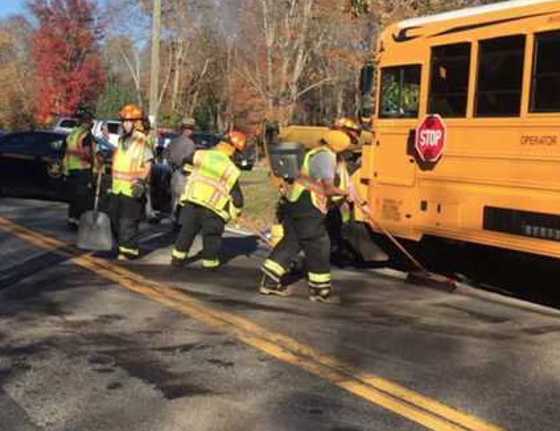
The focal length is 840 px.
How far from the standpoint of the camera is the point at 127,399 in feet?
15.9

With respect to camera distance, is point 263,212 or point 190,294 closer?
point 190,294

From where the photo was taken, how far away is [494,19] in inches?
315

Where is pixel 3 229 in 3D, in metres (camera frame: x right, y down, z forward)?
(-3.87, 0.19, 11.82)

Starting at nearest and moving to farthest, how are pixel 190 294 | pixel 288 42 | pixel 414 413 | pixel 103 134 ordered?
pixel 414 413 < pixel 190 294 < pixel 103 134 < pixel 288 42

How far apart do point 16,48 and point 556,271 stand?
76792 mm

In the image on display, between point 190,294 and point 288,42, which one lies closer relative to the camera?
point 190,294

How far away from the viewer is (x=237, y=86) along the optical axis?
5497 cm

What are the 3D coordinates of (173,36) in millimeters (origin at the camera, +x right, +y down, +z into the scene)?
(-6571, -11061, 52314)

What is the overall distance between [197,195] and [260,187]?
11.9 meters

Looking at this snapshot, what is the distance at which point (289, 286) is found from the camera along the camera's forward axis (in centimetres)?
872

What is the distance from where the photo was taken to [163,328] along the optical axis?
6515mm

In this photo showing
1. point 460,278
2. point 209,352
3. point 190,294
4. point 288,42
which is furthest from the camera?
point 288,42

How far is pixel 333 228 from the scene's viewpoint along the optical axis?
10.8 m

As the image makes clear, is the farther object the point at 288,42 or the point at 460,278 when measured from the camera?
the point at 288,42

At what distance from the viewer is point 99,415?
456 cm

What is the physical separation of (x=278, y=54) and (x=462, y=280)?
34248 mm

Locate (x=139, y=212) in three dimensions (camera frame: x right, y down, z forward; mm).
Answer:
(-1637, -38, 9829)

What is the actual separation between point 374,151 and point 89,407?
584 cm

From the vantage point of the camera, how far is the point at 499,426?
4.58 metres

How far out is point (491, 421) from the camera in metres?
4.66

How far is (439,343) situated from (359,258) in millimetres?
4057

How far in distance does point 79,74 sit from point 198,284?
52561 mm
